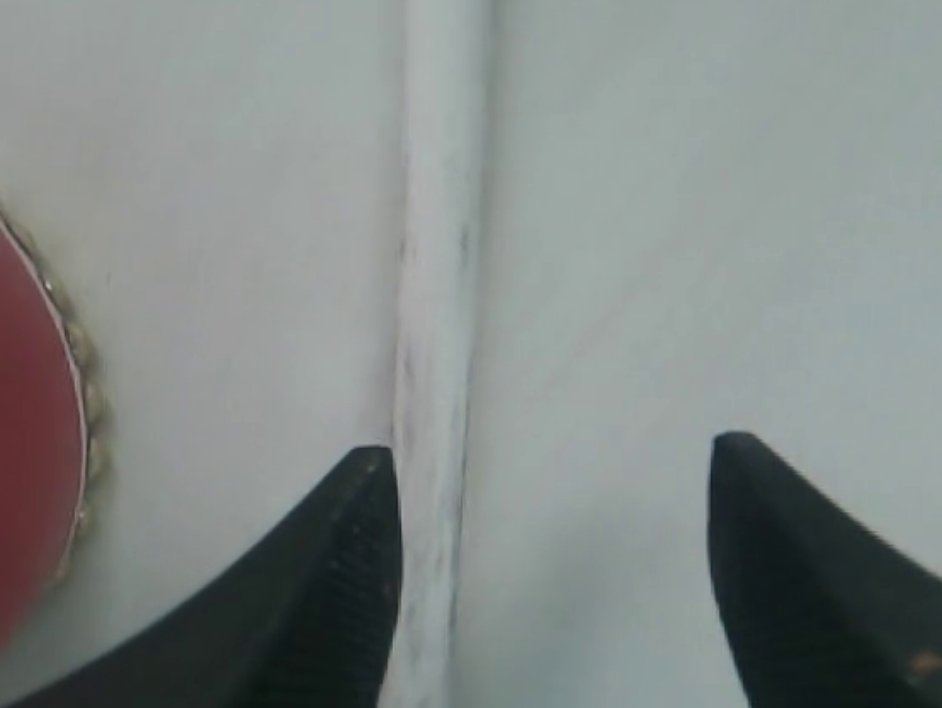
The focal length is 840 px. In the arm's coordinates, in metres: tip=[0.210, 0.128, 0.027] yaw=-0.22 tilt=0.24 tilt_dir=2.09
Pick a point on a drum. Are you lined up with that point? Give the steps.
Drum: pixel (48, 400)
Going straight down, the gripper lands at: (576, 415)
Error right in the picture ~ -0.093 m
Error up in the picture ~ 0.003 m
Picture right, in the arm's axes = (cos(yaw), sin(yaw)) = (cos(-0.22), sin(-0.22)) = (0.976, -0.218)
Picture up, in the arm's axes = (-sin(yaw), cos(yaw)) = (0.218, 0.976)
Move = error right * picture right + error up * picture up = -0.093 * (0.976, -0.218) + 0.003 * (0.218, 0.976) = (-0.090, 0.023) m
New position = tip + move = (0.210, 0.128) + (-0.090, 0.023) = (0.120, 0.151) m
Length of the move = sqrt((-0.090)**2 + 0.023**2) = 0.093 m
Lined up (within 0.02 m)? 0.093 >= 0.02, so no
